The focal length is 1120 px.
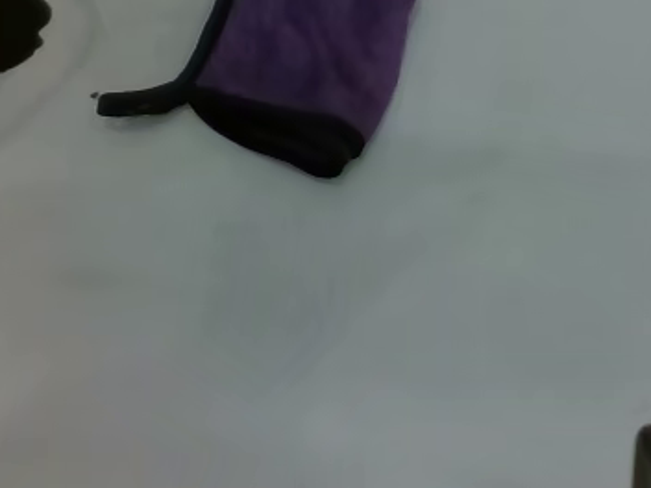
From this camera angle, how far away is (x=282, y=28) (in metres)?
0.595

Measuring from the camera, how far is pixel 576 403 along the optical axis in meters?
0.502

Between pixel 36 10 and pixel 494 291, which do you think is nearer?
pixel 494 291

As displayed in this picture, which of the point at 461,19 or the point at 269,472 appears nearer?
the point at 269,472

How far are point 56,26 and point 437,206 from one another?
0.761 ft

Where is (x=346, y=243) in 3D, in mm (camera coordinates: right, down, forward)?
(10, 0, 544)

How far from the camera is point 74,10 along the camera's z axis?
61.9cm

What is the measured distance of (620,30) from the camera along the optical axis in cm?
59.5

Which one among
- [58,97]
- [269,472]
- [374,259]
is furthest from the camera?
[58,97]

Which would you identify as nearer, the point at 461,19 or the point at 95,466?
the point at 95,466

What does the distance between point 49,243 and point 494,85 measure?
23.9 cm

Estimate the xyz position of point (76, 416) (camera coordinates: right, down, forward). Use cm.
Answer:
(-11.0, 7.7, 51.2)

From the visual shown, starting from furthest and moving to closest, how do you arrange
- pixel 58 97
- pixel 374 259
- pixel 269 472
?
pixel 58 97, pixel 374 259, pixel 269 472

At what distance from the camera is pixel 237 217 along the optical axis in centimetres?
55.4

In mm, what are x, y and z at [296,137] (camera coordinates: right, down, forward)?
(-14, -53, 558)

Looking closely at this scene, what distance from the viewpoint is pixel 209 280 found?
0.539 meters

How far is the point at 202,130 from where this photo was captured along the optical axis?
22.78 inches

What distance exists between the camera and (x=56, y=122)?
23.03 inches

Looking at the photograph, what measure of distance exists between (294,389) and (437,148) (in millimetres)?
144

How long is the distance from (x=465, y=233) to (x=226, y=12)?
0.588ft

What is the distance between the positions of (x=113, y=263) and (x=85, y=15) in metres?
0.154

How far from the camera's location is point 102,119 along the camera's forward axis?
0.585 metres

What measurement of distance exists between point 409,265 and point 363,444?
0.090 m
